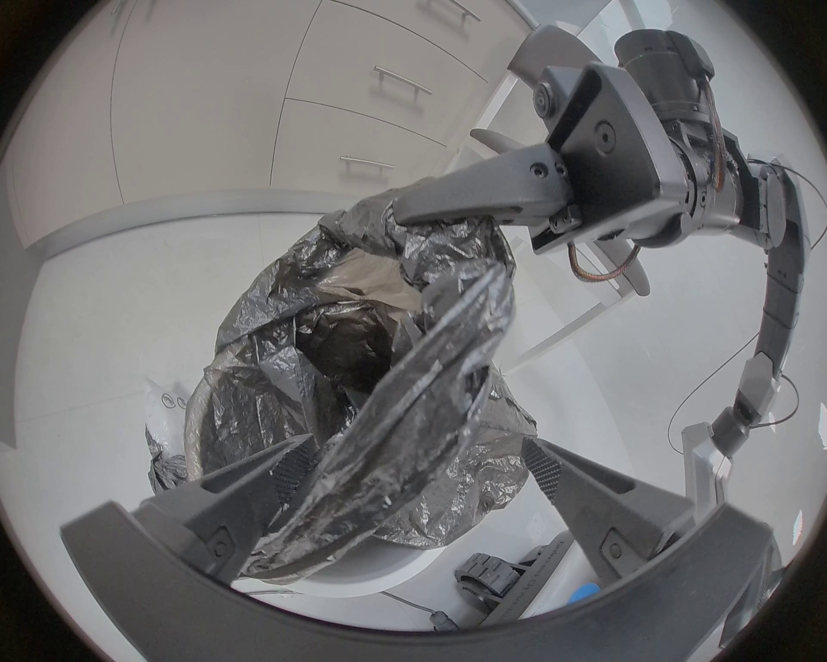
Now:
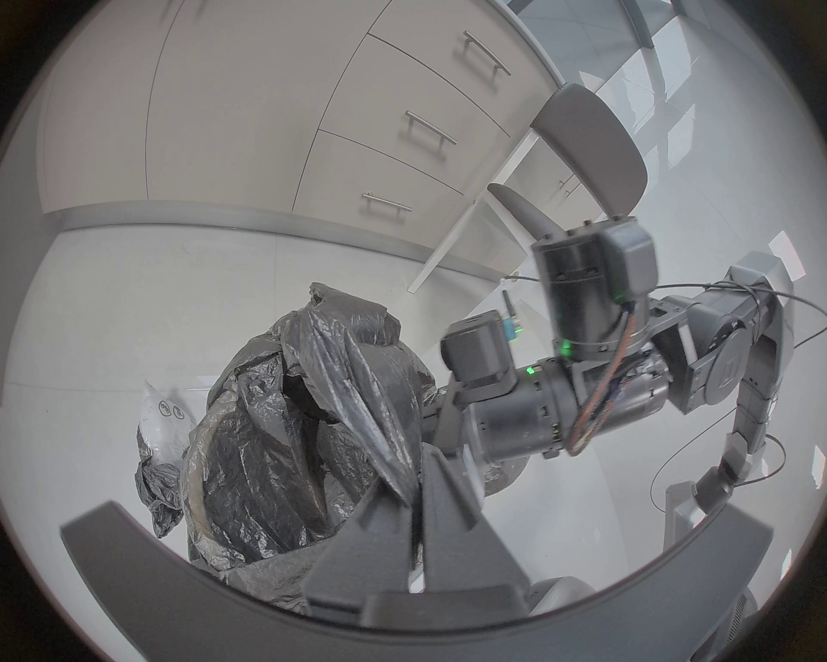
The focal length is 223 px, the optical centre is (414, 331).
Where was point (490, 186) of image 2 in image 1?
[473, 132]
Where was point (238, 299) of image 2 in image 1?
[228, 282]
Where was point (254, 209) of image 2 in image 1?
[231, 191]
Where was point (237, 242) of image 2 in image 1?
[219, 228]
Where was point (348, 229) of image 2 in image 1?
[331, 197]
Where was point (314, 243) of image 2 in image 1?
[297, 216]
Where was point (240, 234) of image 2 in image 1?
[221, 219]
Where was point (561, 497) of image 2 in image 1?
[575, 446]
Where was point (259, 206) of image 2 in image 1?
[235, 187]
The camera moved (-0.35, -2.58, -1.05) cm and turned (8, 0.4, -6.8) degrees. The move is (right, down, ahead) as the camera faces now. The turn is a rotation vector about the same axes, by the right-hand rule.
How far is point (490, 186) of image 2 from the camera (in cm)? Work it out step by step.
In image 1: (473, 132)
Lens distortion: too large to triangulate
Depth ≈ 44.8 cm
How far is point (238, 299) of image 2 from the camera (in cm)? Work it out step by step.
In image 1: (228, 282)
Lens distortion: too large to triangulate
Depth ≈ 40.6 cm
